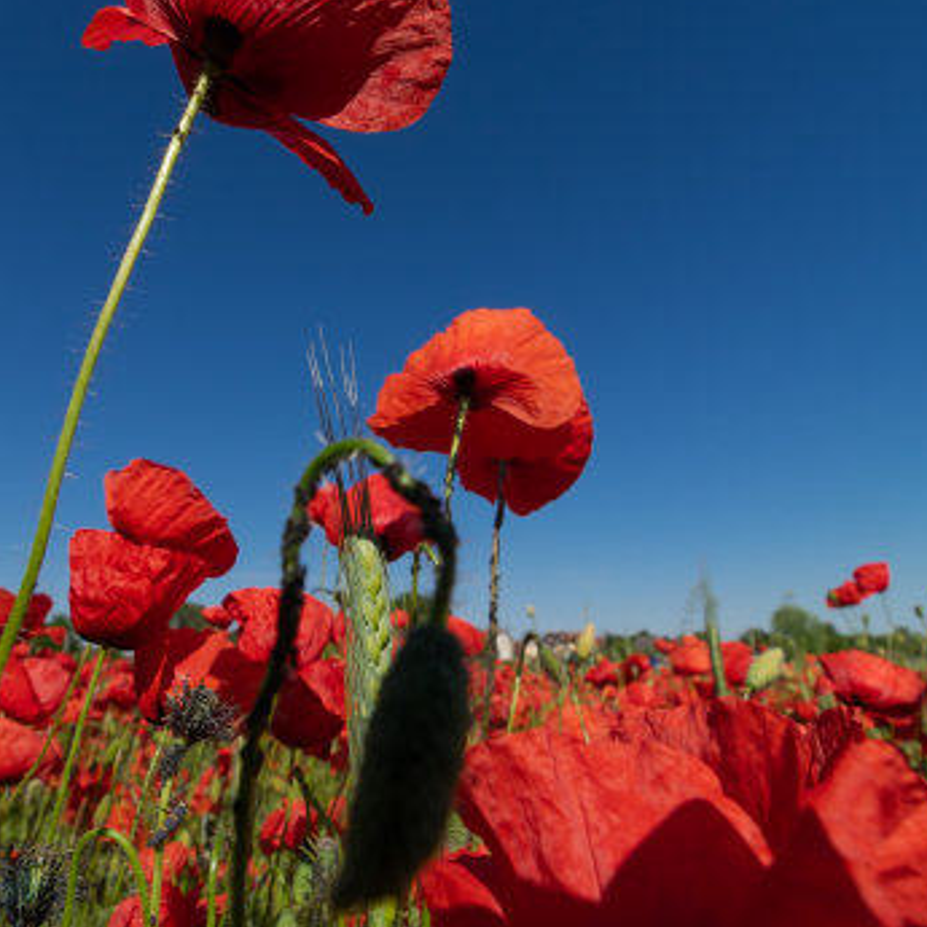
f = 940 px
- estimated depth of the thin green stalk seen at [256, 761]: 0.076 metres
- the poppy seed pod seen at [407, 769] z-depth: 0.068 metres
- depth reading for the spot at [366, 25]: 0.191 metres
- range the poppy seed pod seen at [407, 769] to the thin green stalk seen at [256, 761]: 0.015 metres
- distance from camera to the spot at [584, 858]: 0.103 metres
- viewer distance to the spot at [401, 52]: 0.197 metres
- straight-line distance the spot at [401, 52] to the spot at [584, 858]: 0.157 metres
